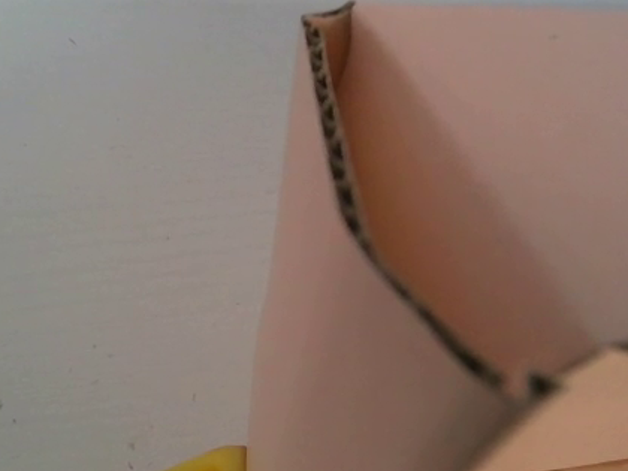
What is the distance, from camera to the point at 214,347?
126 mm

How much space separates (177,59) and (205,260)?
52mm

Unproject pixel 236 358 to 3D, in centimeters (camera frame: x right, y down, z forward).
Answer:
(-1.7, 2.7, 12.7)

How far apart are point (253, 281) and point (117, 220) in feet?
0.110

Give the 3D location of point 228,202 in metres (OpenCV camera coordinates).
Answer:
(-0.020, -0.008, 0.137)

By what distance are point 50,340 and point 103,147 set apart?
46 mm

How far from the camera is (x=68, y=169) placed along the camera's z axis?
12.8 cm

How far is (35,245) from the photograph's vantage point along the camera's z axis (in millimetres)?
121

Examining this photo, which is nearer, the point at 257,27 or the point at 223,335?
the point at 223,335

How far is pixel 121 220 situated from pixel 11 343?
0.035 metres

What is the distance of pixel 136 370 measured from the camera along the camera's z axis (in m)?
0.120

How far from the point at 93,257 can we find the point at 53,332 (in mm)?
18

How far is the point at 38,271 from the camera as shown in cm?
12.0

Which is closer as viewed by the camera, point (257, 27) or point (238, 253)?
point (238, 253)

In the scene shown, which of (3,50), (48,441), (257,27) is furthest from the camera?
(257,27)

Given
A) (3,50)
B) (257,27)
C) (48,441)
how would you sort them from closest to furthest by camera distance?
(48,441)
(3,50)
(257,27)

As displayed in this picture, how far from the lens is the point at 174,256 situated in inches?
5.09

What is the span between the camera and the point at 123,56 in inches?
5.54

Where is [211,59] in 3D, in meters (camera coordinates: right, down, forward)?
(-0.026, -0.044, 0.147)

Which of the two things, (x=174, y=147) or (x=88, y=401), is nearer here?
(x=88, y=401)

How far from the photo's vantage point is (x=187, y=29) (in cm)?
14.8

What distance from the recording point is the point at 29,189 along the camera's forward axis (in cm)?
12.4

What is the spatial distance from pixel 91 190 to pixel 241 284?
0.040m
